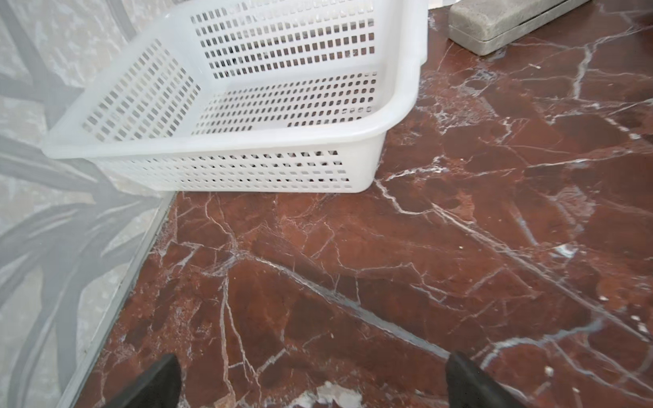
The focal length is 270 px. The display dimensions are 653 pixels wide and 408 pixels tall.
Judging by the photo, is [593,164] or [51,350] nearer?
[593,164]

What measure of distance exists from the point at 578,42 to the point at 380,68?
204 mm

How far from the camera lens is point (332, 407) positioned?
174 mm

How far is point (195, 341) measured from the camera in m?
0.217

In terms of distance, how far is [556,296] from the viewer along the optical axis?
0.183m

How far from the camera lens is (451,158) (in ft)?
0.856

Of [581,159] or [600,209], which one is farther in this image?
[581,159]

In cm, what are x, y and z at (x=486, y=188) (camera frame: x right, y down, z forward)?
(13.6, -1.2, 23.7)

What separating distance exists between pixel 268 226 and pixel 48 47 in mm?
289

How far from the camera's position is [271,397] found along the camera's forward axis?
0.184m

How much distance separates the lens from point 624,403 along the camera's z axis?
0.150 m

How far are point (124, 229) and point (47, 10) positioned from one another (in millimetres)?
229

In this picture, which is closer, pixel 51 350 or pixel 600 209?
pixel 600 209

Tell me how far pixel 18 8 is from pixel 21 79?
0.063 meters

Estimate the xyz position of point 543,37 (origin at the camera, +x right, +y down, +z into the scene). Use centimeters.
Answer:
(24.3, -17.4, 32.3)

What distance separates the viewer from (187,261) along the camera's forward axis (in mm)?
263

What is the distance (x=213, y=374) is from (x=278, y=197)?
159 millimetres

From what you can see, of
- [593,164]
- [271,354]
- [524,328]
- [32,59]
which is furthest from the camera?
[32,59]

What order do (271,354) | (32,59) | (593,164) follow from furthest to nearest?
(32,59), (593,164), (271,354)

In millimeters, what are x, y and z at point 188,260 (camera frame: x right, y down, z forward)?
(-141, 54, 264)

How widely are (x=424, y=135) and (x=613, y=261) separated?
16.6cm

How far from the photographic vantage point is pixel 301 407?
0.177m

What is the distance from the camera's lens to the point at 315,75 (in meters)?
0.377
